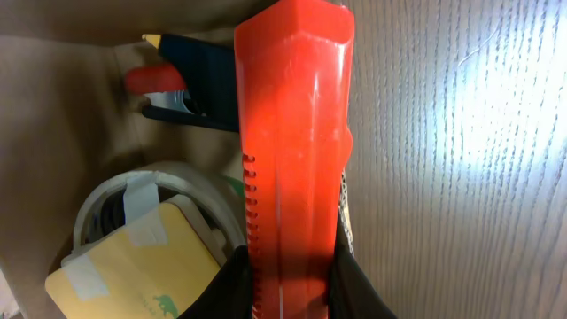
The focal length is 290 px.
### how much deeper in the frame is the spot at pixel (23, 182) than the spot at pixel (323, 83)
Depth difference is 7.1 centimetres.

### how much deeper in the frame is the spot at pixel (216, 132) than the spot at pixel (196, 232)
Depth difference is 7.6 centimetres.

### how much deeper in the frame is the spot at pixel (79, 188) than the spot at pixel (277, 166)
Depth difference is 9.3 centimetres.

